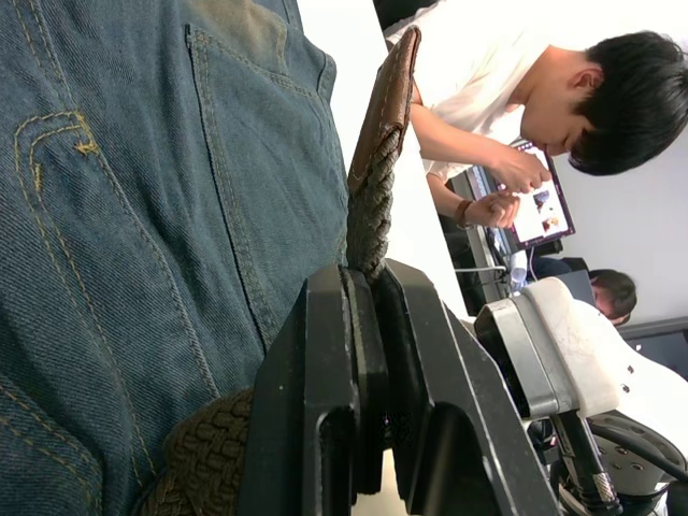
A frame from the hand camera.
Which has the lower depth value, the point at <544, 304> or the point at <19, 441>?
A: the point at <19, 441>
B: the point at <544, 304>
A
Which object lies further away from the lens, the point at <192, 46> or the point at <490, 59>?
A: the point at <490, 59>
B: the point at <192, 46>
A
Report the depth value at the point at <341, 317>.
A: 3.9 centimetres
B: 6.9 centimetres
B
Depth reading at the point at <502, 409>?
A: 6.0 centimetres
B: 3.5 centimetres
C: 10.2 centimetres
A
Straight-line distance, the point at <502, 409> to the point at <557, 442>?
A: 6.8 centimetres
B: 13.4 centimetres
B
